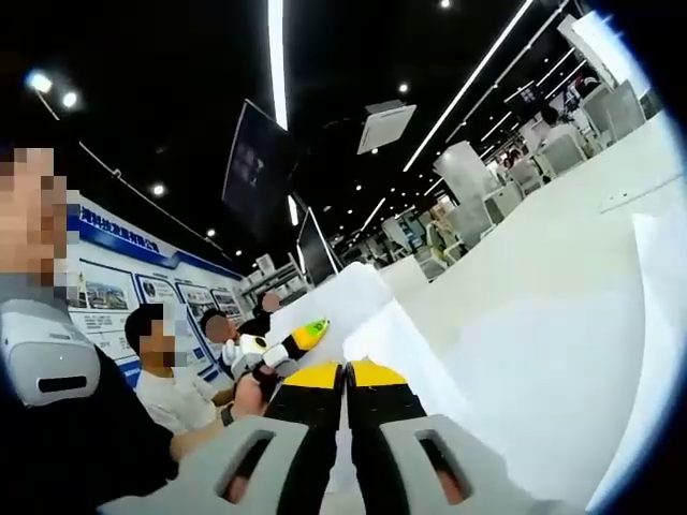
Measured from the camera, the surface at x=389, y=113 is 266.4 cm away.
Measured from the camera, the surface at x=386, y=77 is 229.1 cm away.
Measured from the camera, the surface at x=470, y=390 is 14.2 cm away.
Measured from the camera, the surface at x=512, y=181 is 250.2 cm away.
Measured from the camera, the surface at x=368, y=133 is 294.6 cm away.
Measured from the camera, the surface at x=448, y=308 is 35.0 cm away.
